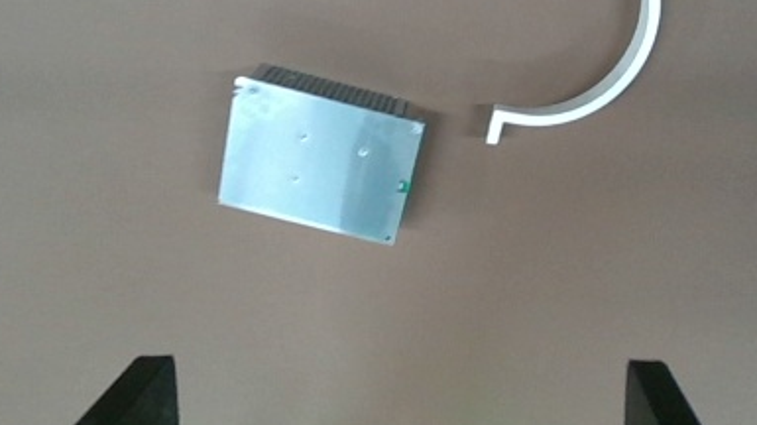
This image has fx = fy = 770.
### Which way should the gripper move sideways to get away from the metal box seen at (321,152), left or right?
Right.

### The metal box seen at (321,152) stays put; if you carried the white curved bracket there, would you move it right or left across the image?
Left.

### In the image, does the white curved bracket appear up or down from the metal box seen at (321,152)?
Up.

